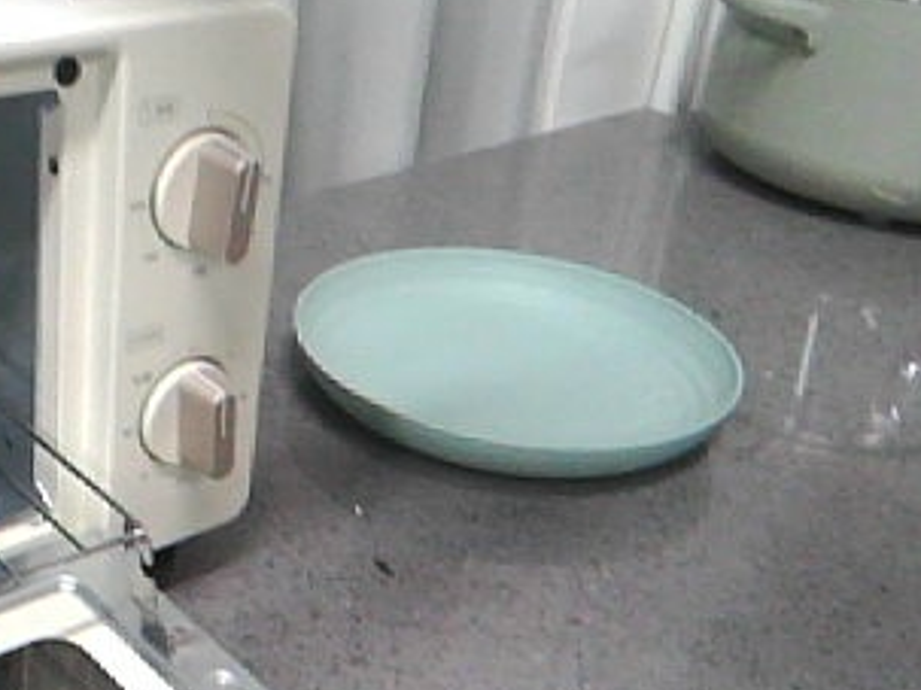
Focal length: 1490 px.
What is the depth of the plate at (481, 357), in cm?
64.3
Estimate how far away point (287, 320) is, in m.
0.715
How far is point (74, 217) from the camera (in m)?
0.420
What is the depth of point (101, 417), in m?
0.452
